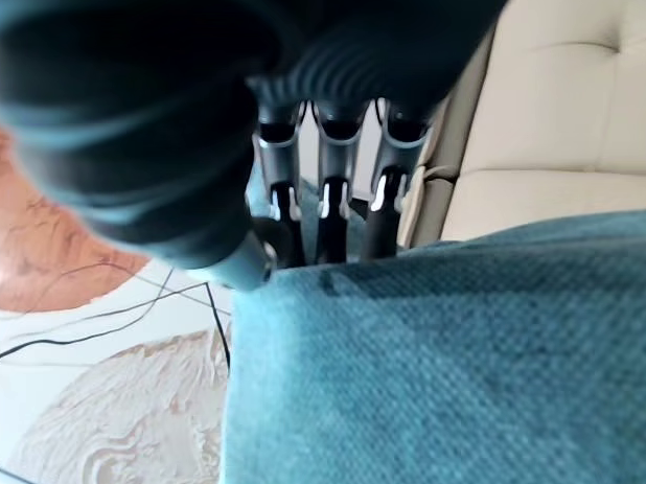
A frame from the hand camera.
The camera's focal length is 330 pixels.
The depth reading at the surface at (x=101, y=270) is 69.1 cm.
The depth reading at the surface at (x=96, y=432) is 58.8 cm.
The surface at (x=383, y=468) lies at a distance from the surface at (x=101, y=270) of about 78.1 cm.
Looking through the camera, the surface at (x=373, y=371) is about 8.5 cm away.
